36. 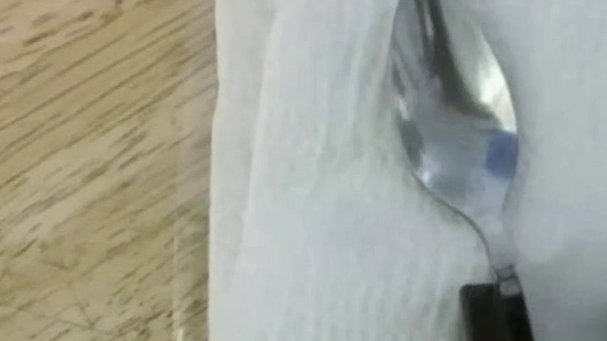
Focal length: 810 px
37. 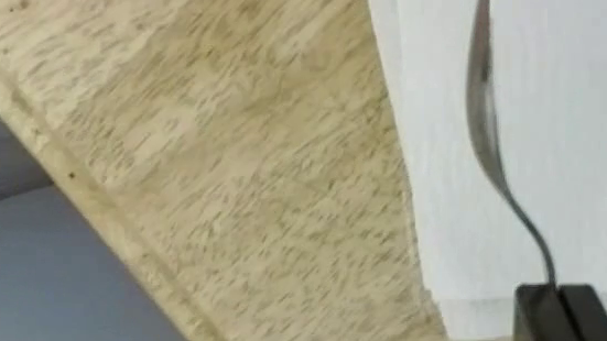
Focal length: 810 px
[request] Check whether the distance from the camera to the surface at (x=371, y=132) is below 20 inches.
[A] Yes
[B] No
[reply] A
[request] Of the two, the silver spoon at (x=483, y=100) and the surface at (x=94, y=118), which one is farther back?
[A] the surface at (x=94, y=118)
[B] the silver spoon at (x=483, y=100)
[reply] A
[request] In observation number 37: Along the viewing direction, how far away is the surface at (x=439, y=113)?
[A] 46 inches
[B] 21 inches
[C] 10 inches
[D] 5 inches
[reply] C
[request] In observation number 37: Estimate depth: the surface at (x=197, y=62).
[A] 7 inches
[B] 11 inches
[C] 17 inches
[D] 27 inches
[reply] B
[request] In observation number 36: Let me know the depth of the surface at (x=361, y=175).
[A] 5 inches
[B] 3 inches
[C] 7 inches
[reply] C
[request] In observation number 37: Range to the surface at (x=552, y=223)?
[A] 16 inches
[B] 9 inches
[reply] B
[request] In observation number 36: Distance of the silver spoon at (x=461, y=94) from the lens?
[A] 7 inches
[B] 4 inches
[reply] A
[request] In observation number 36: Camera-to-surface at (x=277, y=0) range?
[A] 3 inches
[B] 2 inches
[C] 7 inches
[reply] C
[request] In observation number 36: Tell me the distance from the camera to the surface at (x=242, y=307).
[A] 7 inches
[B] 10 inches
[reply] A
